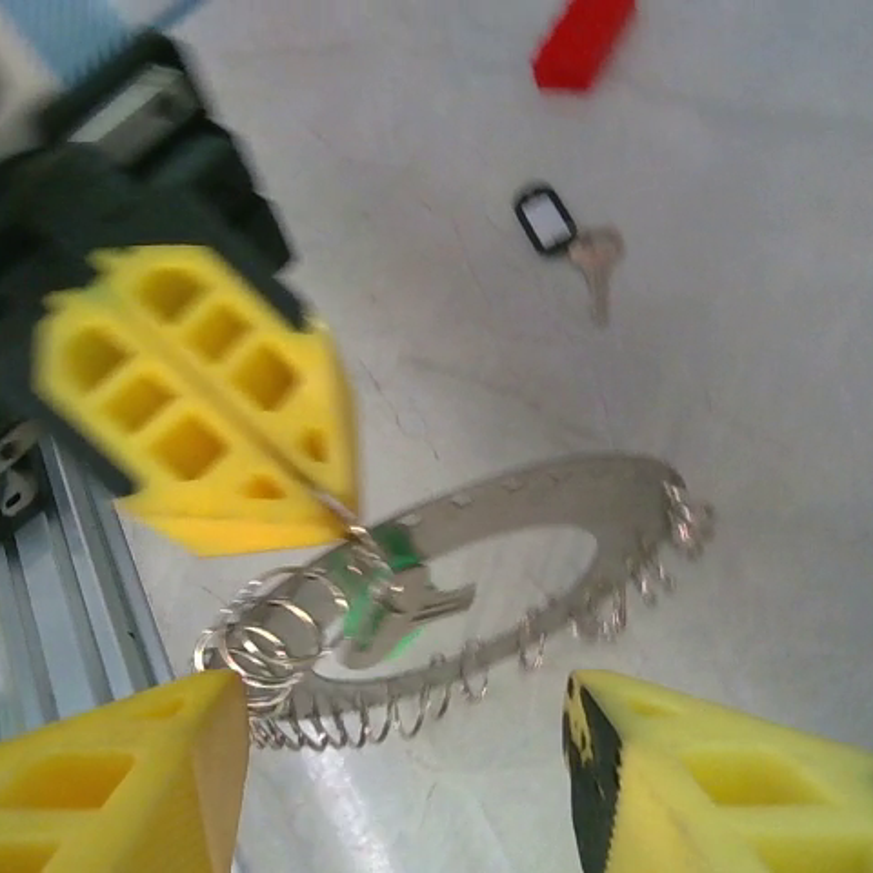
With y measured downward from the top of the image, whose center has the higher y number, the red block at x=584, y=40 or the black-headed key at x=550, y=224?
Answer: the black-headed key
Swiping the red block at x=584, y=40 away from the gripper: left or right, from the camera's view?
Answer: right
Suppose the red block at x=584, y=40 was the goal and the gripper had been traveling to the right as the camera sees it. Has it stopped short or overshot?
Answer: stopped short
